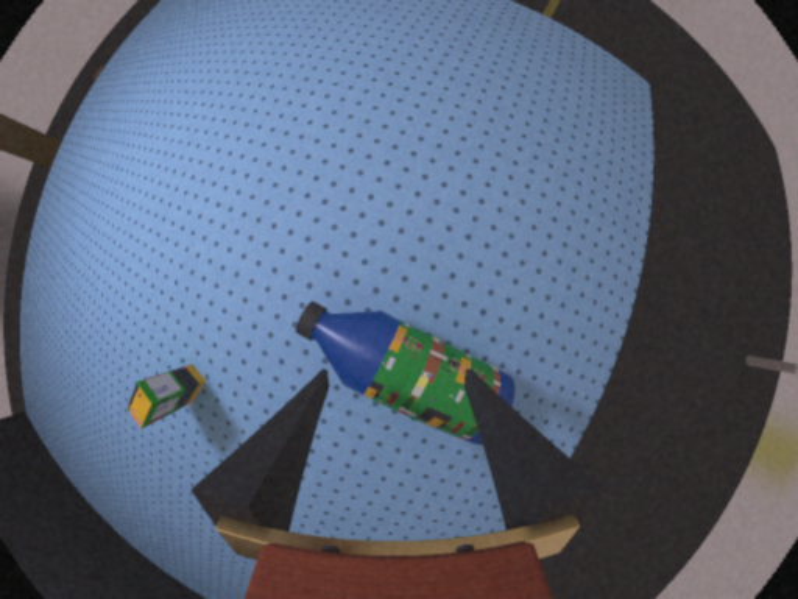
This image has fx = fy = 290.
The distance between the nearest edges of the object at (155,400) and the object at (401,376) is 142 mm.
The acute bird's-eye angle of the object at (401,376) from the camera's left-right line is 27 deg.
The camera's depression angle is 90 deg.
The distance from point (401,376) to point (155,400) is 218 mm.
